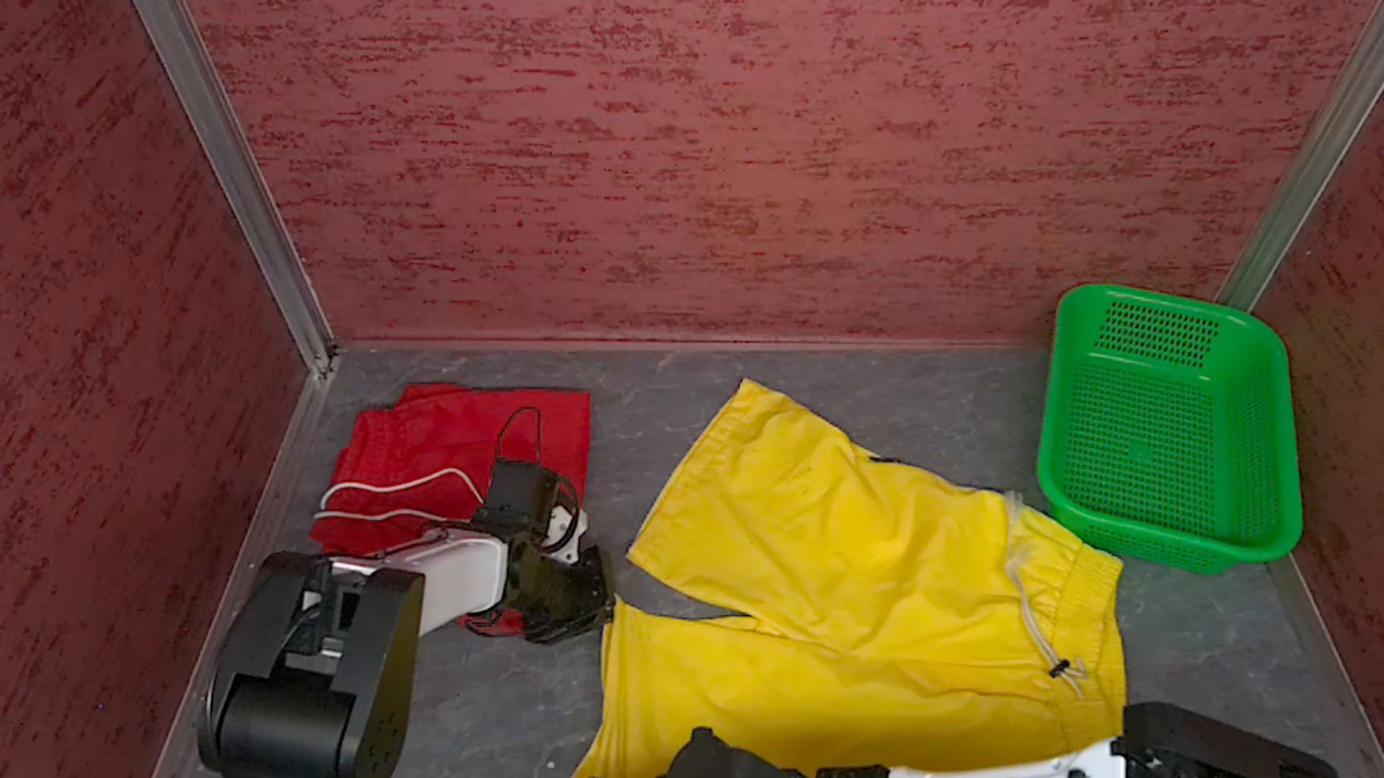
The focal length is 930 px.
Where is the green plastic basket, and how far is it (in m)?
(1168, 438), 1.137 m
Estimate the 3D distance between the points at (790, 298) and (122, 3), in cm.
76.9
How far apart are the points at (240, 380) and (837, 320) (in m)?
0.74
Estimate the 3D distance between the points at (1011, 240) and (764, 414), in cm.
36.8
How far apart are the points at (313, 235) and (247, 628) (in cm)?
74.9
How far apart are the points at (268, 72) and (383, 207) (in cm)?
18.3
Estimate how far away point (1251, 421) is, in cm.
111.2
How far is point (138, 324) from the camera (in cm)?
89.3
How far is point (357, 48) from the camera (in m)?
0.95
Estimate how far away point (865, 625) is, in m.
0.96
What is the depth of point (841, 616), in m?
0.97
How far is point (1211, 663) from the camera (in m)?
0.96
